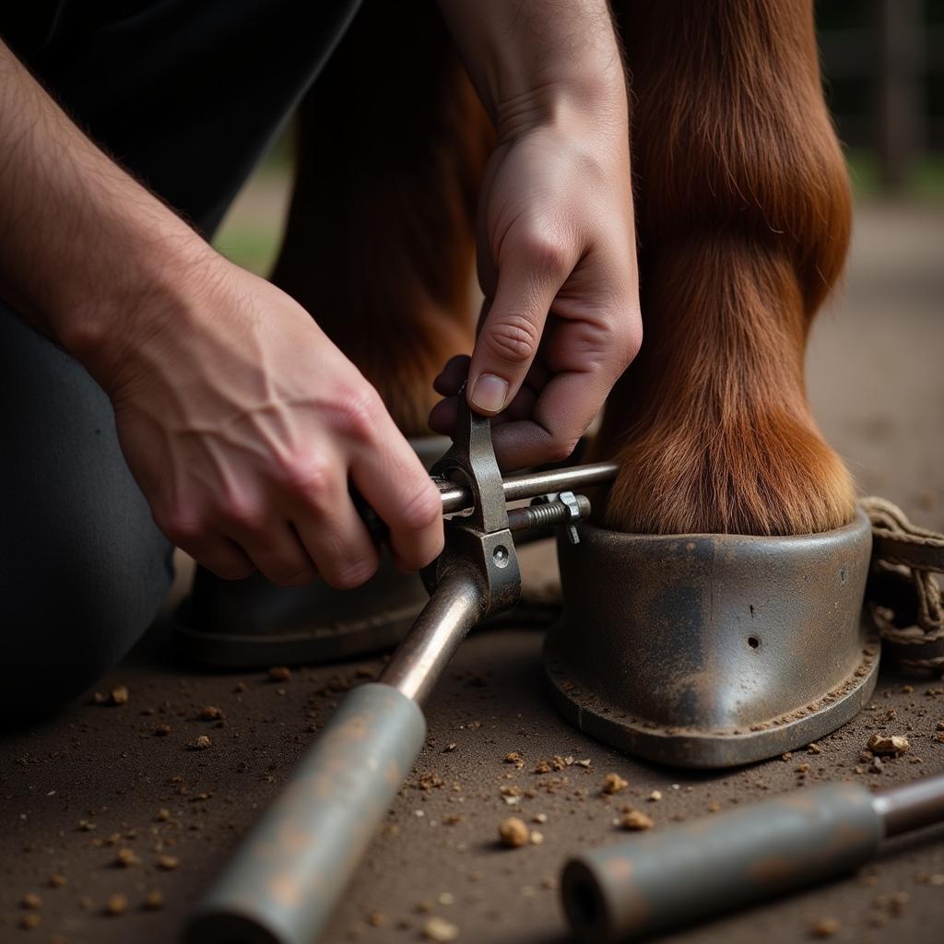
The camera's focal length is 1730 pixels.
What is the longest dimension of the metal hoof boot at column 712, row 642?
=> About 0.135 m
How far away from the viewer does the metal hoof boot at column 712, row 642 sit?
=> About 0.710 m
